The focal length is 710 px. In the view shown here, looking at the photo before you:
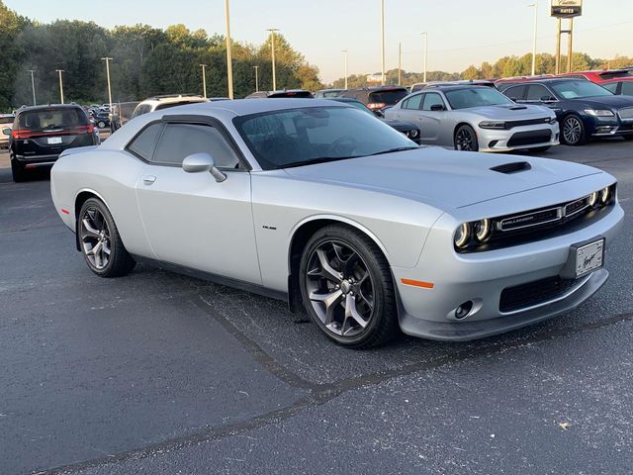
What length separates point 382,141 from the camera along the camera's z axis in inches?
206

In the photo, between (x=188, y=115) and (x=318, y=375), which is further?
(x=188, y=115)

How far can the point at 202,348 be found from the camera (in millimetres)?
4281

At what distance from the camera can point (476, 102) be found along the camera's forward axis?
48.5 feet

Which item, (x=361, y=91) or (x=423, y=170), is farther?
(x=361, y=91)

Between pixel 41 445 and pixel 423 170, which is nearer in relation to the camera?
pixel 41 445

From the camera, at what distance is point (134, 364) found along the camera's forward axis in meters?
4.08

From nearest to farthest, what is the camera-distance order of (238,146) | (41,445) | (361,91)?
(41,445)
(238,146)
(361,91)

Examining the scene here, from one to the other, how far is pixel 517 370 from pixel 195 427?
1.69 metres

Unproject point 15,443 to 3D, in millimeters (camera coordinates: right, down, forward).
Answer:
(-1357, 929, 3193)

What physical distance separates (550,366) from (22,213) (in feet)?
28.7

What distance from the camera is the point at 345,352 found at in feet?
13.4

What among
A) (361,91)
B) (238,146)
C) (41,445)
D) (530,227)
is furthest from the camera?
(361,91)

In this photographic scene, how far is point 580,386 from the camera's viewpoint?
349 cm

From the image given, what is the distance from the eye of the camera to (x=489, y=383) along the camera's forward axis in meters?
3.58

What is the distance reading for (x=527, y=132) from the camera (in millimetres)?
13672

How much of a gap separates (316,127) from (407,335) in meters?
1.70

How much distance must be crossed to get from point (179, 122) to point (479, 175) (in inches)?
95.3

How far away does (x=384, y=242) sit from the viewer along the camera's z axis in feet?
12.3

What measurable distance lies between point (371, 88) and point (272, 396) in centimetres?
1741

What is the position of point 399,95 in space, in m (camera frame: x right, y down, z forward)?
(2.33, -4.01, 20.03)

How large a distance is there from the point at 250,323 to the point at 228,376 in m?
0.90

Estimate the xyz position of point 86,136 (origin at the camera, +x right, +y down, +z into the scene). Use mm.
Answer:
(-4990, -2200, 15375)
